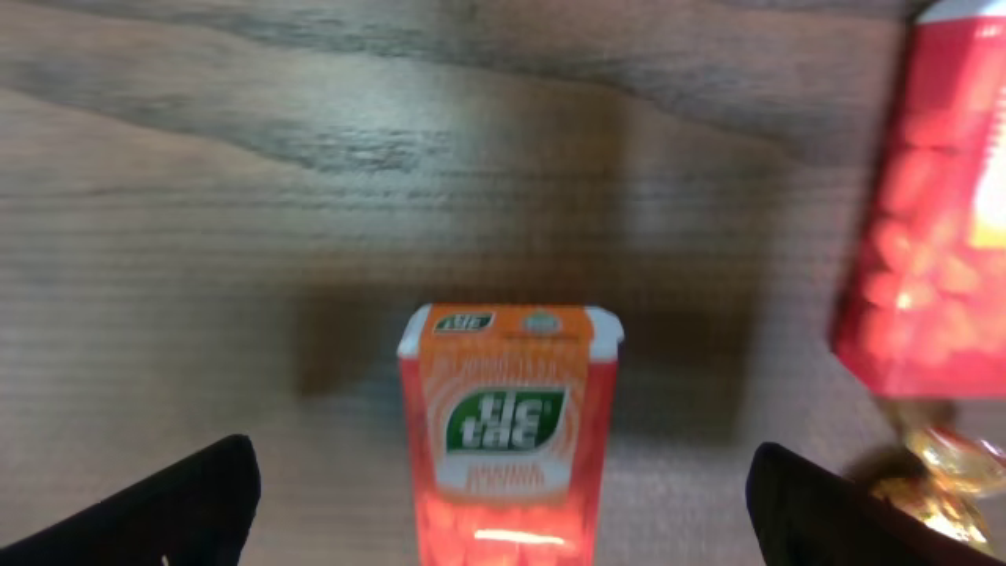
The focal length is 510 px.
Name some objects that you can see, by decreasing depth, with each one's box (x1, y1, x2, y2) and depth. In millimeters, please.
- shiny gold object: [871, 478, 993, 555]; 105 mm
- shiny gold object: [904, 428, 1006, 497]; 101 mm
- orange tic tac box: [398, 305, 622, 566]; 88 mm
- red candy box: [833, 0, 1006, 398]; 87 mm

